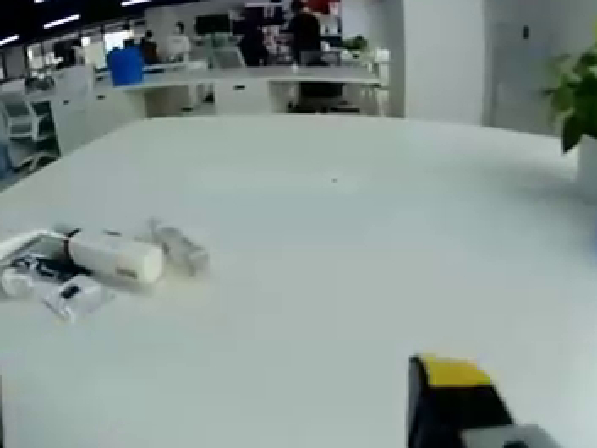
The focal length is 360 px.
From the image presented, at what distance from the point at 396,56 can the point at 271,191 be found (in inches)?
99.29

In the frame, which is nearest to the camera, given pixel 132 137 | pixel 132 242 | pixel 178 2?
pixel 132 242

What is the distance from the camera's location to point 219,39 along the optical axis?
468.3 centimetres

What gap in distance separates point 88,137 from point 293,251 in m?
2.84

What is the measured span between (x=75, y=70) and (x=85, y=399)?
3248mm

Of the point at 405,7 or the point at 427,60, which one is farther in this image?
the point at 427,60

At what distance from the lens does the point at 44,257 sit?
37.6 cm

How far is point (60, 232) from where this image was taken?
43.9 centimetres

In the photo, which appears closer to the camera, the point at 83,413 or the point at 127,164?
the point at 83,413

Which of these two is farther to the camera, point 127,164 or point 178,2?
point 178,2

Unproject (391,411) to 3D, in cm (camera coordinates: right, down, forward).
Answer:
(7.9, 13.9, 23.6)

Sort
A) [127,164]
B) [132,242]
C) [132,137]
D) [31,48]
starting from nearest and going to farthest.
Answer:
[132,242] → [127,164] → [132,137] → [31,48]

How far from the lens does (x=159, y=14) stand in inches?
190.91

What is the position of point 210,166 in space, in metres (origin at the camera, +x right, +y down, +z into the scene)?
(-0.175, -0.116, 0.689)

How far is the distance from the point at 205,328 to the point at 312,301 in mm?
108

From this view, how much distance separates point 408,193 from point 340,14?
5640mm

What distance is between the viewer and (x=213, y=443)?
8.11 inches

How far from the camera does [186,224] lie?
479mm

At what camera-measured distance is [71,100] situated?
2401 mm

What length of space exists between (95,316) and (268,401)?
0.19 metres

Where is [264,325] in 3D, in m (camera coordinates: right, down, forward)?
(-0.028, 0.093, 0.317)

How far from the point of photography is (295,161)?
2.367 feet

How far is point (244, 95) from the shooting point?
2.34 meters
